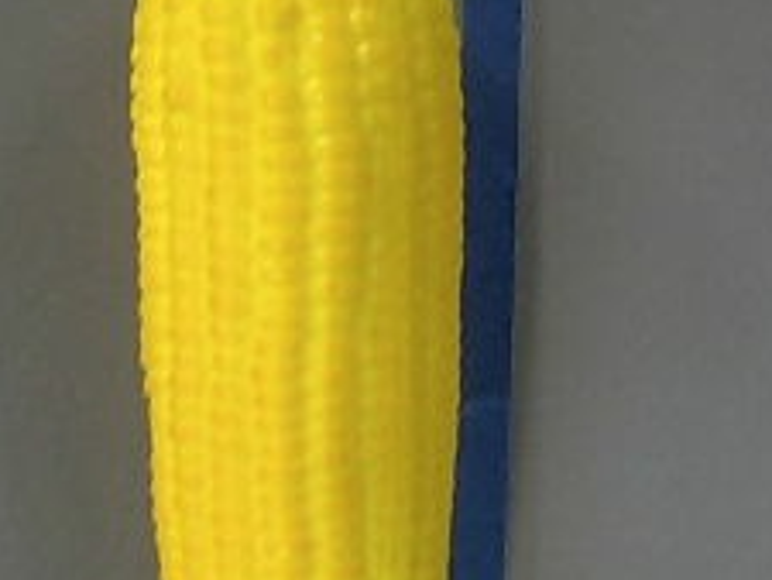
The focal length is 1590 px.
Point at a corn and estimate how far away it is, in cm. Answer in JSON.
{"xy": [300, 87], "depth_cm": 22.9}
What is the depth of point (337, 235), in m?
0.232
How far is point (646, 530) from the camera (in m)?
0.286
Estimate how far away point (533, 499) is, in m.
0.284
